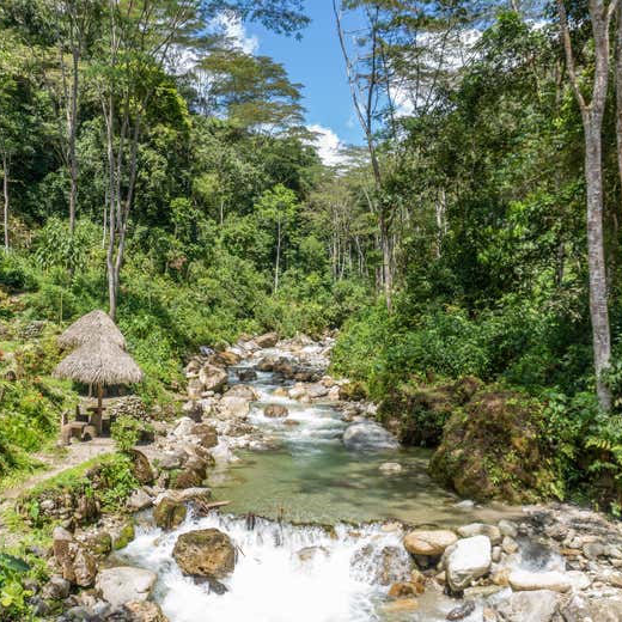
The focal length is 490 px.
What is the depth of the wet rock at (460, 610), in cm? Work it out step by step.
Edges: (446, 620), (475, 604)
Real span ~ 38.2 cm
Apparent span = sqrt((475 - 446)**2 + (620 - 604)**2) = 33 px
Distance = focal length * real span / apparent span = 490 * 38.2 / 33 = 567.2 cm
